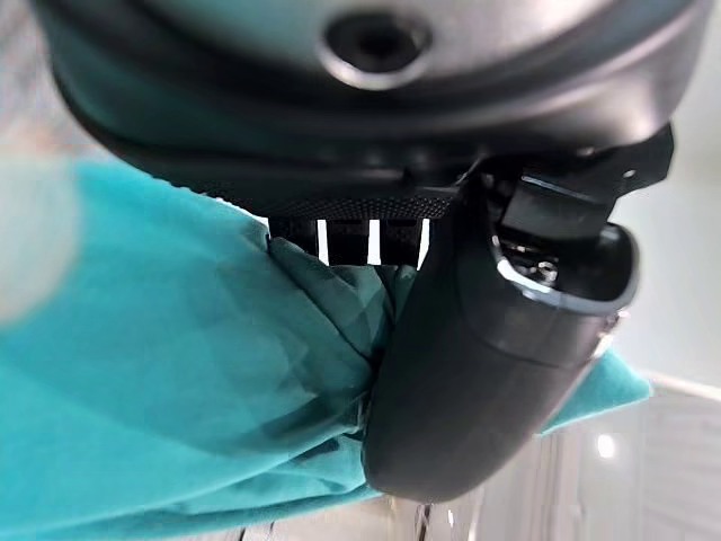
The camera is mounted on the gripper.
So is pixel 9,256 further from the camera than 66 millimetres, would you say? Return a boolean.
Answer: true
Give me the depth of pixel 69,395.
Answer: about 11.3 centimetres
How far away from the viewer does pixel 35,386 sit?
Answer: about 11.1 centimetres
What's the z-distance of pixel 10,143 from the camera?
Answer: about 19.8 centimetres
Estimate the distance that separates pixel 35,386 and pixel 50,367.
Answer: about 0.7 centimetres
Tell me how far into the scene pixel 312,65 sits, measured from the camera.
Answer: about 4.3 centimetres
